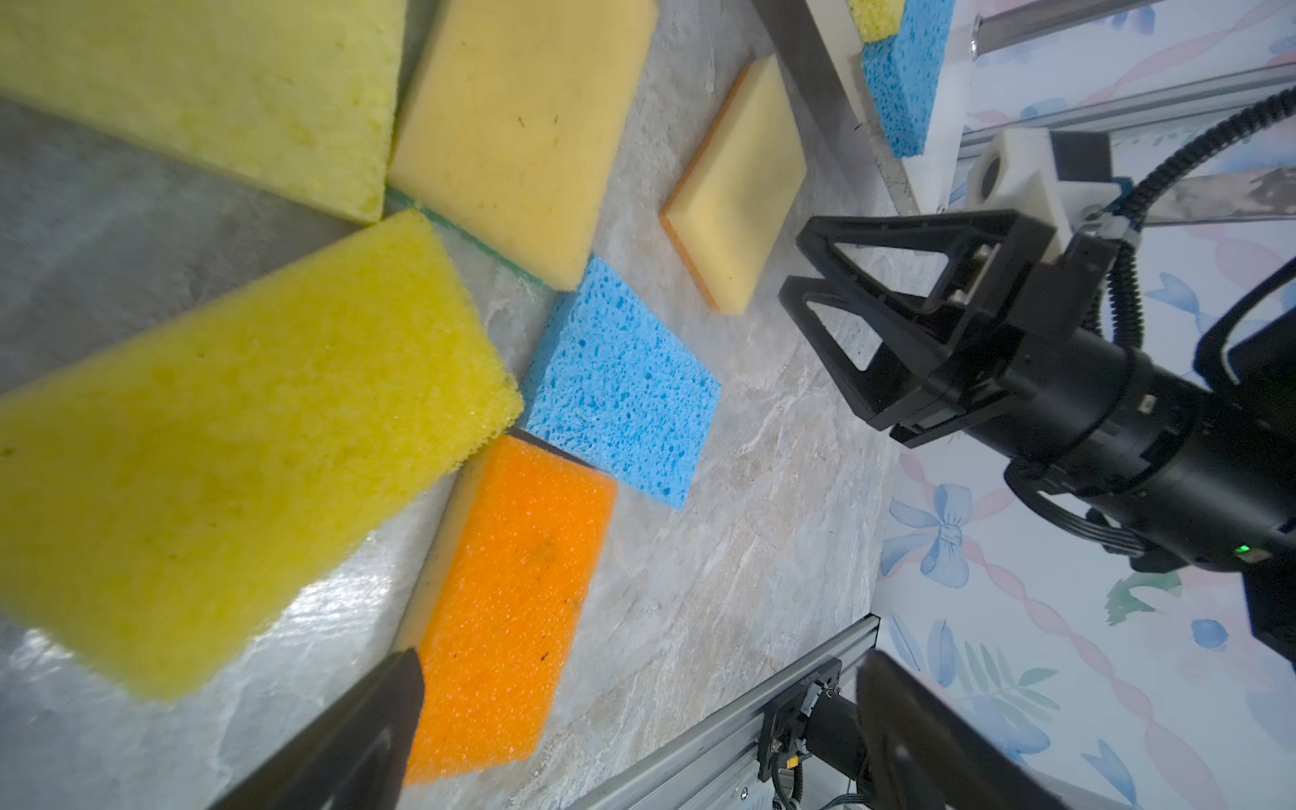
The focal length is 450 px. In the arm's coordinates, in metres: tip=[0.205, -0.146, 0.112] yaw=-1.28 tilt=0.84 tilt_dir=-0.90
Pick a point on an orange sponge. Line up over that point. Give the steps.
Orange sponge: at (493, 614)
Spot straight below the gripper: (430, 532)
Gap right in the image ≈ 0.015 m
Gap up in the image ≈ -0.031 m
Image right, in the arm's axes = (cos(yaw), sin(yaw)) = (cos(-1.28), sin(-1.28)) = (0.287, -0.958)
Image up, in the arm's axes = (-sin(yaw), cos(yaw)) = (0.958, 0.287)
Move = gap right × image right + gap up × image up = 0.015 × (0.287, -0.958) + (-0.031) × (0.958, 0.287) = (-0.025, -0.023) m
Goal = tip + move = (0.205, -0.146) + (-0.025, -0.023) = (0.180, -0.169) m
Length of the move = √((-0.025)² + (-0.023)²) = 0.034 m
Lined up already (within 0.02 m)? 0.034 ≥ 0.02, so no
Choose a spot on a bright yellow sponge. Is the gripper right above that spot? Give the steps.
Bright yellow sponge: at (875, 32)
Spot straight below the gripper: (430, 532)
Gap right in the image ≈ 0.200 m
Gap up in the image ≈ 0.198 m
Image right, in the arm's axes = (cos(yaw), sin(yaw)) = (cos(-1.28), sin(-1.28)) = (0.287, -0.958)
Image up, in the arm's axes = (-sin(yaw), cos(yaw)) = (0.958, 0.287)
Move = gap right × image right + gap up × image up = 0.200 × (0.287, -0.958) + 0.198 × (0.958, 0.287) = (0.247, -0.135) m
Goal = tip + move = (0.205, -0.146) + (0.247, -0.135) = (0.452, -0.281) m
Length of the move = √(0.247² + (-0.135)²) = 0.281 m
Lined up (within 0.02 m)? 0.281 ≥ 0.02, so no
